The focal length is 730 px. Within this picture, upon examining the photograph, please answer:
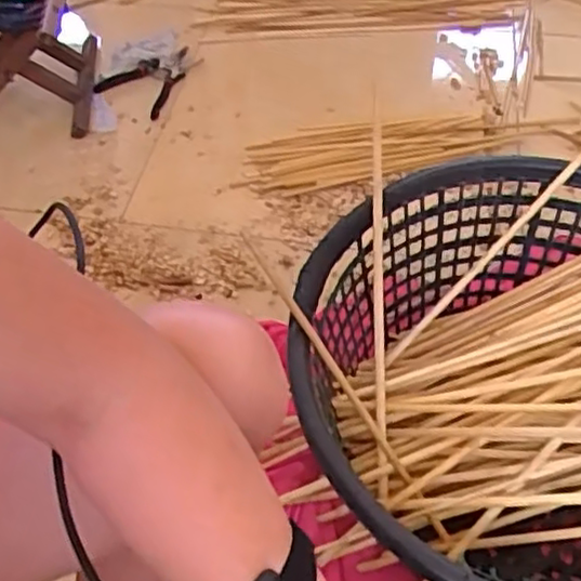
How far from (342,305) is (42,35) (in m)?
0.661

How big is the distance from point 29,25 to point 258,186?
428 millimetres

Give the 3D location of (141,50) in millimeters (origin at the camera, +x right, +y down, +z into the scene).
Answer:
(-284, -456, 1358)

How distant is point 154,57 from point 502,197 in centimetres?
76.7

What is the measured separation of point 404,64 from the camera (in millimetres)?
1396

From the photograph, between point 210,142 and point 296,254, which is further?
point 210,142

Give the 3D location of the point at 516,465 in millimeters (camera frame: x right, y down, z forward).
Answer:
(213, 165, 701)

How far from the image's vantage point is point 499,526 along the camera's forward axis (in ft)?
2.386

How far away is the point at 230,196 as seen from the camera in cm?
113.3

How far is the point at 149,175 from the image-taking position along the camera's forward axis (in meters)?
1.161

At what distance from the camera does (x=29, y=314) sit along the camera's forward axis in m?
0.296

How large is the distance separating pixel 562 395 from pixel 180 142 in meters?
0.761

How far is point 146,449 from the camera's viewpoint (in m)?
0.333

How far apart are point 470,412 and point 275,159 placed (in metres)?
0.593

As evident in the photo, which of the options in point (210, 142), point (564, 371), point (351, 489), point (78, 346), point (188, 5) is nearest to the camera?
point (78, 346)

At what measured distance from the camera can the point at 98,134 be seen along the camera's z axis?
1.237 metres

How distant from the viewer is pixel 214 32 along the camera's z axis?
1.408m

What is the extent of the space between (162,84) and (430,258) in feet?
2.156

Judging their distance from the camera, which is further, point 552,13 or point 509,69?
point 552,13

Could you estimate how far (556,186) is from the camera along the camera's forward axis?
0.829 m

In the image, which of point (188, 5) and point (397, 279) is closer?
point (397, 279)

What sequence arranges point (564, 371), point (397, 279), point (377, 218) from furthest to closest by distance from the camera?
point (397, 279)
point (377, 218)
point (564, 371)

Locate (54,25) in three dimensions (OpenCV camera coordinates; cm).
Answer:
(-36.5, -41.0, 110.4)
